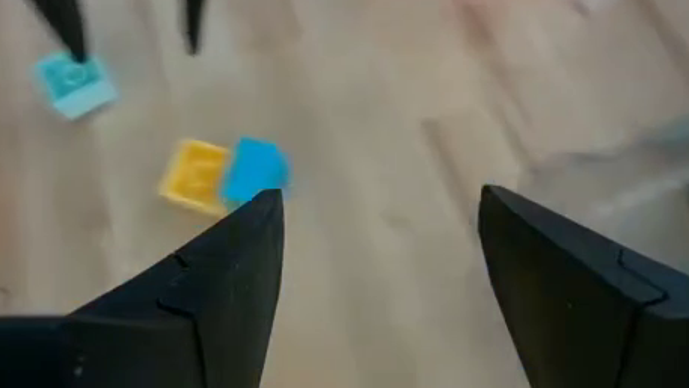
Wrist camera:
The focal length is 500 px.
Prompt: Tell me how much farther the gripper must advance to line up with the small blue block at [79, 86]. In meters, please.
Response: roughly 0.165 meters

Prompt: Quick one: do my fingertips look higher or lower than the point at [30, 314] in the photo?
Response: higher

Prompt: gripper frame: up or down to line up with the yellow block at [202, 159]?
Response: down

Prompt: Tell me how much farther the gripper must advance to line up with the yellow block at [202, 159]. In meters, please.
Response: roughly 0.135 meters

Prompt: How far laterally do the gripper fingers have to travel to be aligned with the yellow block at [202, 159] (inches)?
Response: left: 3.3 inches

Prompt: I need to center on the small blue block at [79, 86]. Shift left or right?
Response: left

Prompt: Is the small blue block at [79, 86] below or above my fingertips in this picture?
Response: above

